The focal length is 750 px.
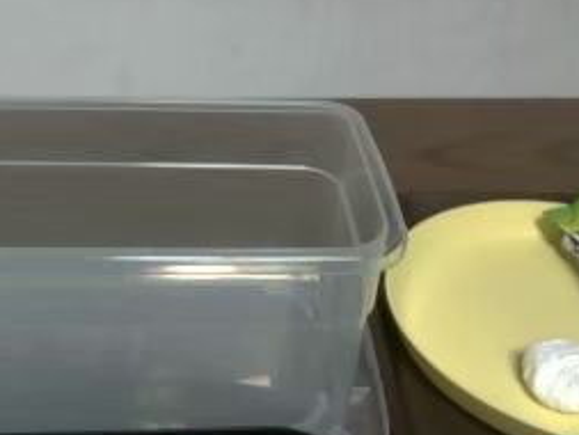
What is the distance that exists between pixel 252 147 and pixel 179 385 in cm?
12.1

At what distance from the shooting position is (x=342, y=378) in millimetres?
290

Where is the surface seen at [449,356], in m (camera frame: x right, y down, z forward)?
(0.073, 0.064, 0.351)

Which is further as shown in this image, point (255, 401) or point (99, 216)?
point (99, 216)

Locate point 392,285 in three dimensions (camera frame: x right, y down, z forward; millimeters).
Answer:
(50, 33, 372)

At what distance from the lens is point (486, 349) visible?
0.359 metres

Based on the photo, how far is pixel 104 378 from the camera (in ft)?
0.926

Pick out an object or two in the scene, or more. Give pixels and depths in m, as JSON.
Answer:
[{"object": "plate", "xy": [484, 291], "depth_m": 0.394}]

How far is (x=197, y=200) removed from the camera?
36.9 cm

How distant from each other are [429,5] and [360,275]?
1.295ft

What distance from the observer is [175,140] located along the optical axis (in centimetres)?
35.1

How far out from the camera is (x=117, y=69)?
58.4 cm

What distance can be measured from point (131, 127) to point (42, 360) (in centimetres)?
12.2

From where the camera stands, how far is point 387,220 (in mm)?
264

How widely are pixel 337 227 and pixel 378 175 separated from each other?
5.5 cm

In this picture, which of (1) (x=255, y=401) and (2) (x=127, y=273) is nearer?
(2) (x=127, y=273)

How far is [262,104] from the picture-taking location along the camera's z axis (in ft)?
1.131

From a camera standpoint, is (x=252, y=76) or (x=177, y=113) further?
(x=252, y=76)
